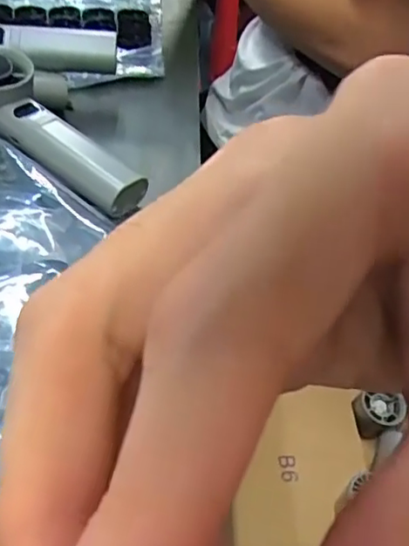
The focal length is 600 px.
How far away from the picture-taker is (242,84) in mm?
776

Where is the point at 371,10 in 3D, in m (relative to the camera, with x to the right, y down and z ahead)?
(0.144, -0.226, 0.525)

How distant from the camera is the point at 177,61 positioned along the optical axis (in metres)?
0.532

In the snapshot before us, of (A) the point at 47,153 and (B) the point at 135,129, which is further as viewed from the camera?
(B) the point at 135,129

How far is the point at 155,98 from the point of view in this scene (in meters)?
0.492

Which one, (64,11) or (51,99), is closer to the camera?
(51,99)

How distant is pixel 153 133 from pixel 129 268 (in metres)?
0.372

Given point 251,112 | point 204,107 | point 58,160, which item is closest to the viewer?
point 58,160

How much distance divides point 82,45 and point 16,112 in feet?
0.396

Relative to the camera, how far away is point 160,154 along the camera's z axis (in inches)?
17.19

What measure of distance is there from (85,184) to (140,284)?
0.284m

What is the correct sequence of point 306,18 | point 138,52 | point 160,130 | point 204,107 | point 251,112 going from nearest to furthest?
point 160,130, point 138,52, point 306,18, point 251,112, point 204,107

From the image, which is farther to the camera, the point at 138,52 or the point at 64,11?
the point at 64,11

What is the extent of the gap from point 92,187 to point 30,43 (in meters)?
0.183

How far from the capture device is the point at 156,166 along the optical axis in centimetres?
44.0

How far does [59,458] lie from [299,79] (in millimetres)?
683

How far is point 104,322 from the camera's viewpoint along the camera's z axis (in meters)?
0.087

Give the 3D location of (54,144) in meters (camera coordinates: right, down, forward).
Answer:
(-0.093, -0.080, 0.373)

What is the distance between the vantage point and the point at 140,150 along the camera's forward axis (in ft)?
1.457

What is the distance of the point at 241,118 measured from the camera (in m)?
0.802

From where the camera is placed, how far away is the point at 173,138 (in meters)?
0.445

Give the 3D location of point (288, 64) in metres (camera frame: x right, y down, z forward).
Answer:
(0.100, -0.248, 0.723)

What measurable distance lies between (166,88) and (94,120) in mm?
69
